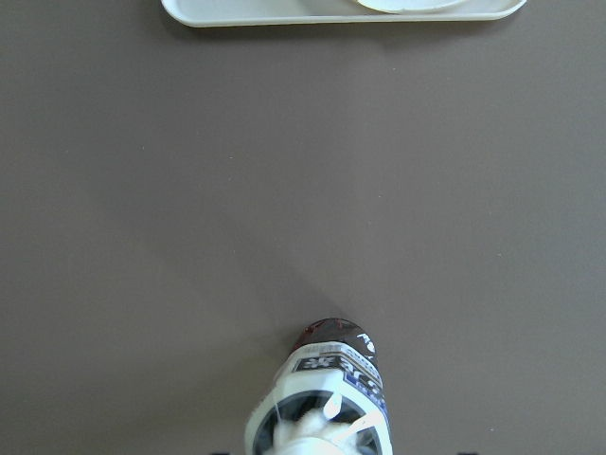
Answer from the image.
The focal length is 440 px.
* **the point at [564, 237] distance from viewpoint:** 0.336 meters
* **distance from the point at [471, 51] to the point at [327, 384]:** 0.295 meters
* **depth at the point at [165, 398]:** 0.357 meters
* **depth of the point at [471, 51]:** 0.354 meters
